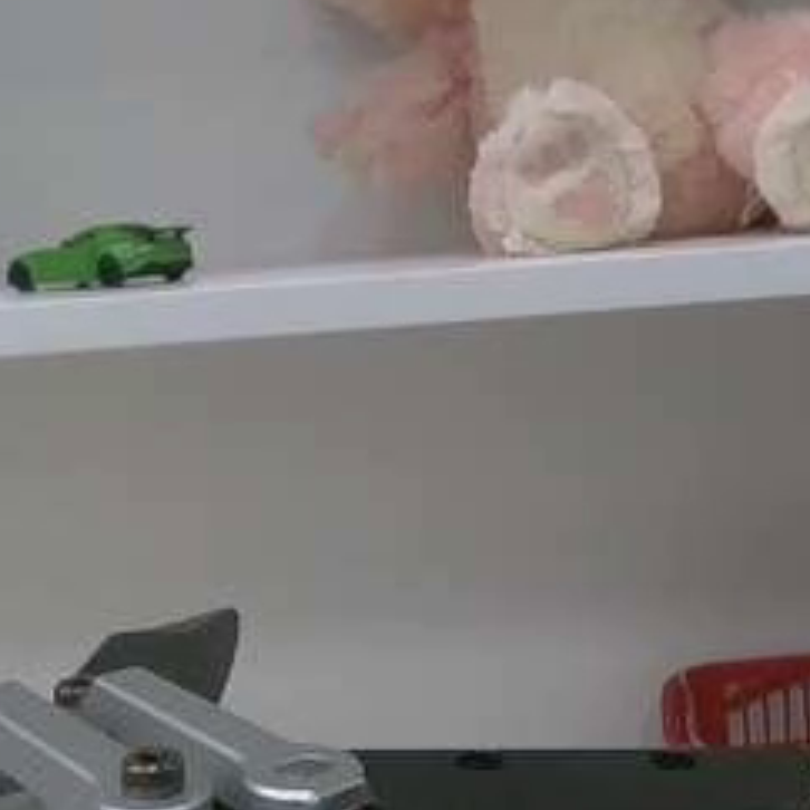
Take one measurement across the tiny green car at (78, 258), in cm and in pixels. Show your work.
Physical span: about 7.7 cm
Edge pixels: (9, 265), (193, 248)
Span in pixels = sqrt((193 - 9)^2 + (265 - 248)^2) = 185 px
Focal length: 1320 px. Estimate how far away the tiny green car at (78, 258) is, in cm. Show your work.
Depth = focal length * physical span / span in pixels = 1320 * 7.7 / 185 = 54.9 cm
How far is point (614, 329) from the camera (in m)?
0.690
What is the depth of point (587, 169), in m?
0.491
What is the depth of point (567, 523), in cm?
70.0
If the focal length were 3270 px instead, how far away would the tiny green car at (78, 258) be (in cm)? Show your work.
Depth = focal length * physical span / span in pixels = 3270 * 7.7 / 185 = 136.1 cm
